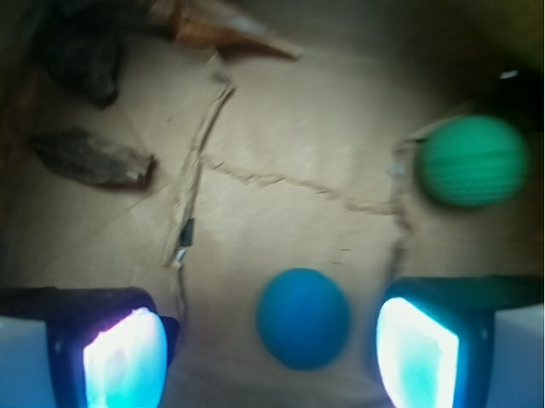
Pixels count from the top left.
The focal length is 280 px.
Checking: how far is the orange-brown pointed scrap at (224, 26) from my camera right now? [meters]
about 0.126 m
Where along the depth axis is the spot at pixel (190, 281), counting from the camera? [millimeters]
about 135 mm
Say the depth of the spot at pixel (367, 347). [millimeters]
about 134 mm
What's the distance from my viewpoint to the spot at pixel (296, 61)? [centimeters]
about 14.4 cm
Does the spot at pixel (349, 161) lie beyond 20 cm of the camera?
no
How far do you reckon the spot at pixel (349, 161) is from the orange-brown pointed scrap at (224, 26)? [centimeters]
about 8.8 cm
